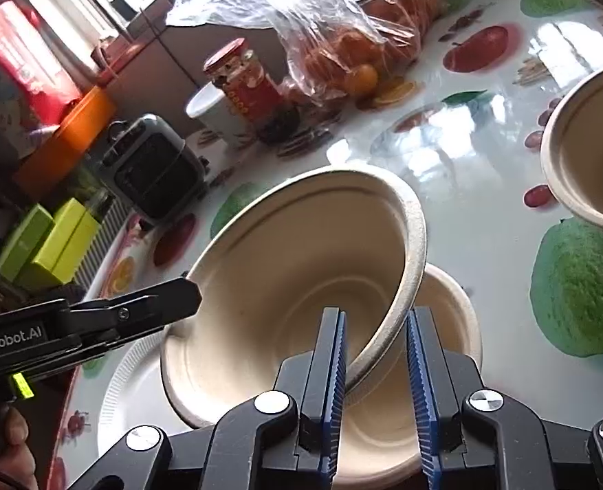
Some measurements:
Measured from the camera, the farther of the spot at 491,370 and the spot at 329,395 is the spot at 491,370.
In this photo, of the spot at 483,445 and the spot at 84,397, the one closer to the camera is the spot at 483,445.
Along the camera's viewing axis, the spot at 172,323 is 18.8cm out.
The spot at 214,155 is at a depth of 64.9cm.
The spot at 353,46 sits 44.3cm from the camera.
